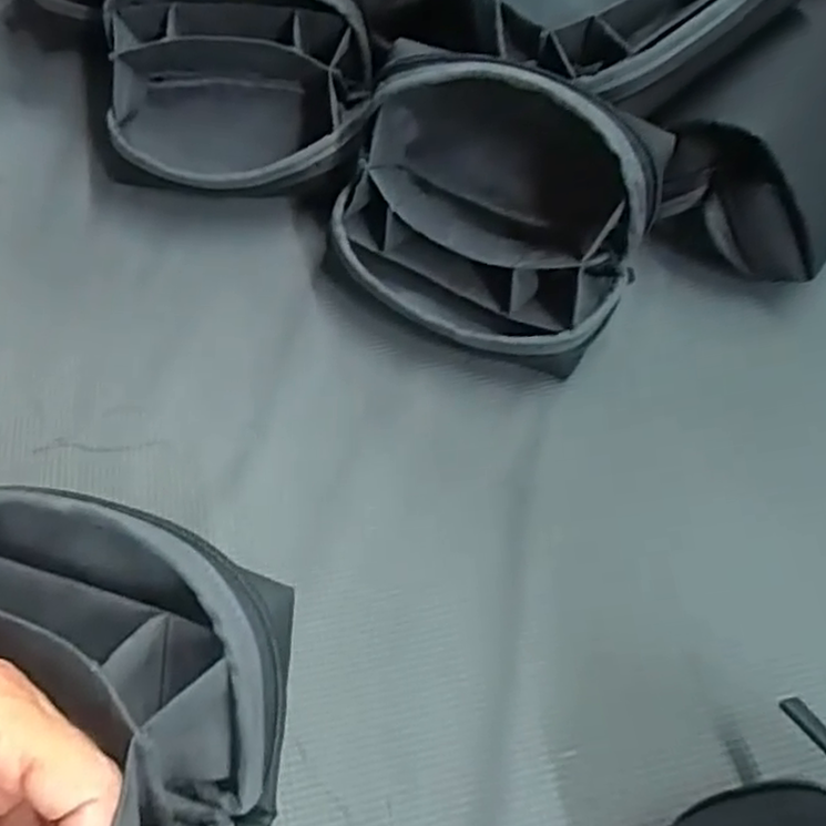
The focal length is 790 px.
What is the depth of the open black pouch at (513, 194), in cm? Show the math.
Opposite edges: (345, 185), (632, 279)
Actual size ≈ 16.3 cm
Size in the image = √((632 - 345)² + (279 - 185)²) = 302 px
Depth = focal length × actual size / size in the image = 790 × 16.3 / 302 = 42.6 cm
